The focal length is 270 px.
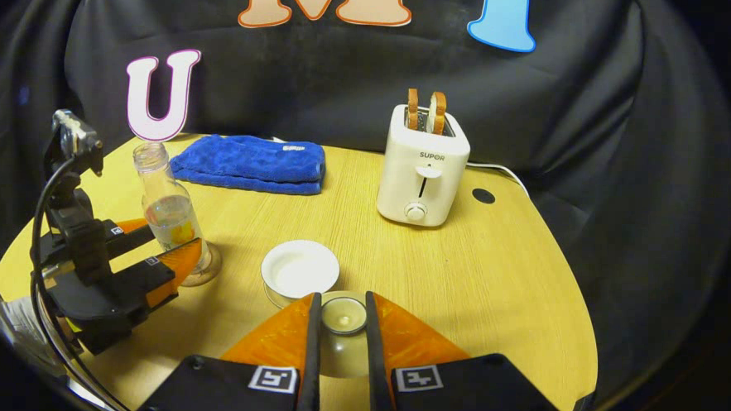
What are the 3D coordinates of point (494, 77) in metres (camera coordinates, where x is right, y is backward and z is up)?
(0.296, -0.481, 0.314)

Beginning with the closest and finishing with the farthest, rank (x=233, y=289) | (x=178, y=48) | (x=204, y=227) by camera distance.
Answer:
(x=233, y=289) < (x=204, y=227) < (x=178, y=48)

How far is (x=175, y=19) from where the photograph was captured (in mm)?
386

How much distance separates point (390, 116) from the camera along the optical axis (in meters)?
0.60

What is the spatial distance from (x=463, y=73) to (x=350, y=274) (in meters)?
0.52

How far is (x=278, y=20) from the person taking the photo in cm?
43.1

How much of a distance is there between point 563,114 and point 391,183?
48.3cm

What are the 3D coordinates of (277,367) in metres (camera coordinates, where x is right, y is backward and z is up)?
(-0.028, -0.071, -0.063)

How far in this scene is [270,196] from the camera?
485mm

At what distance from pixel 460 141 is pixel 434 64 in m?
0.26

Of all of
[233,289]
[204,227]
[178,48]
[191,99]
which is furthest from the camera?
[191,99]

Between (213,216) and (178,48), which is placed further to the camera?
(178,48)

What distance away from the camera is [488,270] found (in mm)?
378

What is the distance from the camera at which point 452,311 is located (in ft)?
1.04

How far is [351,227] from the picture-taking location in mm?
444

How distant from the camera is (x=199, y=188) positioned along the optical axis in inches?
18.57

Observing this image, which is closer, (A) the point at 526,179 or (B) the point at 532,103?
(B) the point at 532,103

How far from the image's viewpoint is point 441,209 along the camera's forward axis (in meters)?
0.43

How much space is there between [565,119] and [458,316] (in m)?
0.56

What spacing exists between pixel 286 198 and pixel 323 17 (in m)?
0.45

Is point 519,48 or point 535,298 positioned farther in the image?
point 519,48

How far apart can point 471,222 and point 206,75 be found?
0.75 m

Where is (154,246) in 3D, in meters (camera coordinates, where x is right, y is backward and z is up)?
(-0.332, -0.323, -0.082)
